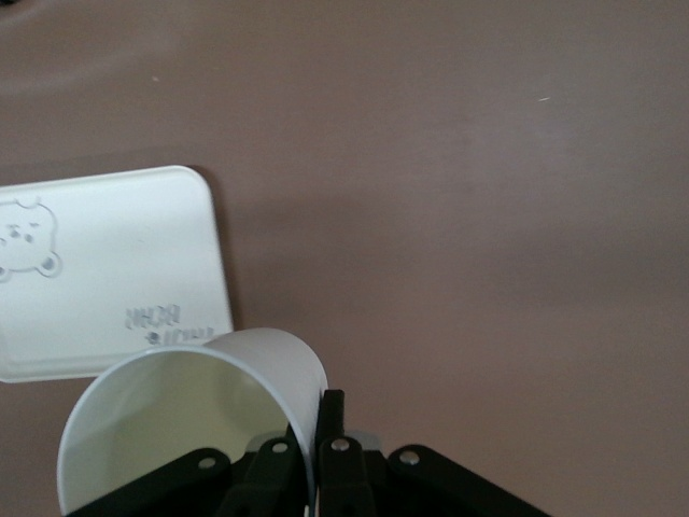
| estimated depth of the point at (276, 343) | 16.7 centimetres |
| estimated depth of the point at (327, 35) | 39.7 centimetres |
| estimated depth of the point at (198, 341) | 46.0 centimetres |
| estimated depth of the point at (634, 283) | 41.2 centimetres |
| estimated depth of the point at (470, 311) | 43.2 centimetres |
| estimated depth of the point at (408, 389) | 45.2 centimetres |
